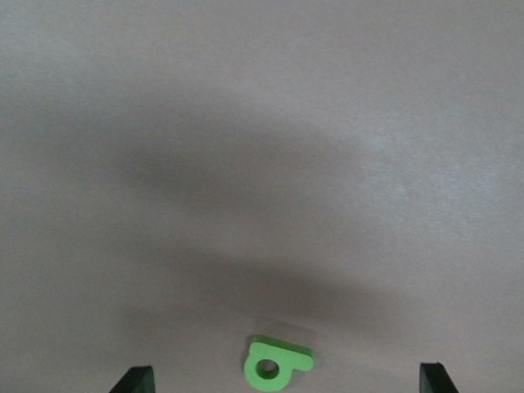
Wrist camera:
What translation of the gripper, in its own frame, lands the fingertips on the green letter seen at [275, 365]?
1.0 cm to the left / 2.7 cm down / 6.1 cm forward
